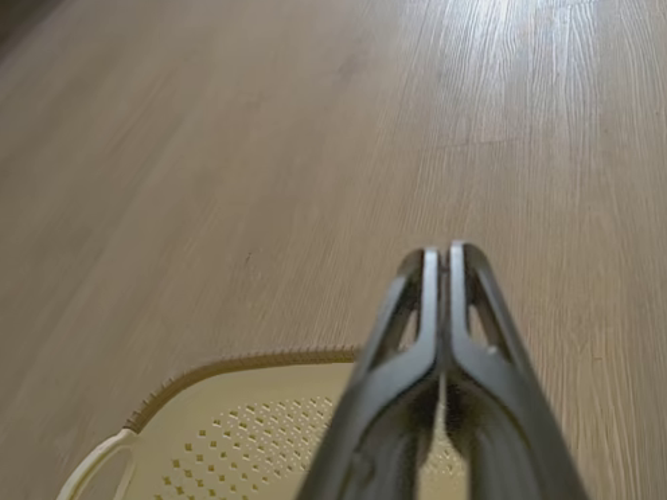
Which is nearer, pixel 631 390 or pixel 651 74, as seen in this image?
pixel 631 390

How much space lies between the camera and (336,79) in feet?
3.23

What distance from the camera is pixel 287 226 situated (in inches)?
31.80

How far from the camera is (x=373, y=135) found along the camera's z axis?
86.6cm

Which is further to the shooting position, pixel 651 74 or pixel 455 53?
pixel 455 53

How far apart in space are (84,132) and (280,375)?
2.700 ft

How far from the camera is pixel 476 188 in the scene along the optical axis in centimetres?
73.3

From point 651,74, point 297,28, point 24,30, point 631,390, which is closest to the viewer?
point 631,390

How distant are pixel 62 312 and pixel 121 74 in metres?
0.55

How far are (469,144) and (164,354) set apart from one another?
0.41 m

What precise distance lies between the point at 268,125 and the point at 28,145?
455mm

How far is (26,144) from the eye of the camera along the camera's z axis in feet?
3.89

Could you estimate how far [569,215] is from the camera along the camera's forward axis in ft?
2.16

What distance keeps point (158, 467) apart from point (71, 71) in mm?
1030

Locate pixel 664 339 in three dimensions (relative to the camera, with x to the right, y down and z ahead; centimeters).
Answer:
(27.6, 7.7, 54.0)

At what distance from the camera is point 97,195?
3.269ft

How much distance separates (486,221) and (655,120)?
0.23 meters

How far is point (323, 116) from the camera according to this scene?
93.3 centimetres

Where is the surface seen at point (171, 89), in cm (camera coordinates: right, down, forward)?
(-26.6, -26.8, 114.1)

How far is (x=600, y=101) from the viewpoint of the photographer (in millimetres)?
753

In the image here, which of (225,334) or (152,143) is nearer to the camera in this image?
(225,334)

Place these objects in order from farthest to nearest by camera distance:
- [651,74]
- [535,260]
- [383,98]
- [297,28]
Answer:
1. [297,28]
2. [383,98]
3. [651,74]
4. [535,260]

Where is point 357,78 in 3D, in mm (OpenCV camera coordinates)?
(34, -249, 966)
